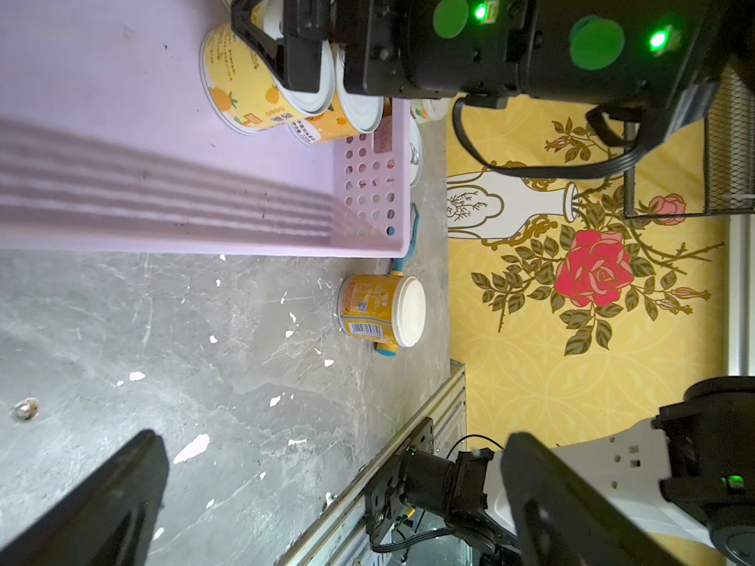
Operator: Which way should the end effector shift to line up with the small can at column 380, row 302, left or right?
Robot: right
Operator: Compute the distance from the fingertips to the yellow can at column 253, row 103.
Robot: 21.1 cm
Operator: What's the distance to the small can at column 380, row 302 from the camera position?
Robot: 35.1 cm
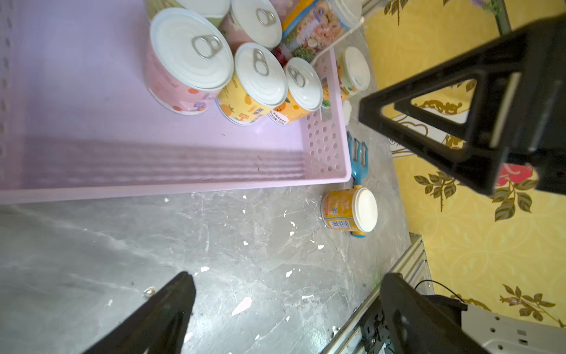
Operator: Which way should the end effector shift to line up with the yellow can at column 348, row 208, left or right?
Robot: right
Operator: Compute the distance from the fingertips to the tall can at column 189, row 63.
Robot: 19.3 cm
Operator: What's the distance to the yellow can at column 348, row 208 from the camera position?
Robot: 31.4 cm
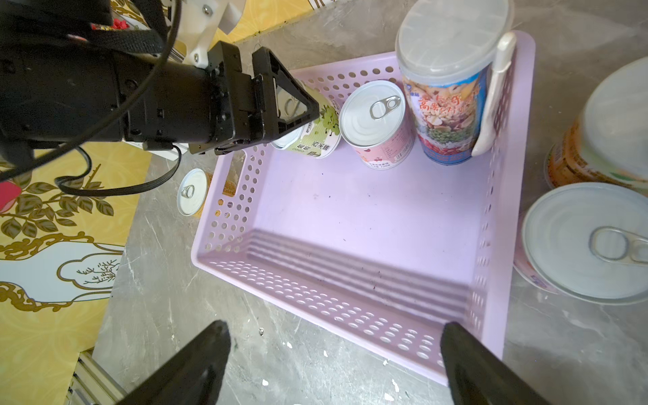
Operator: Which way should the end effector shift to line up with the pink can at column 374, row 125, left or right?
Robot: right
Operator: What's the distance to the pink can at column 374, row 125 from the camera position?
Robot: 24.7 cm
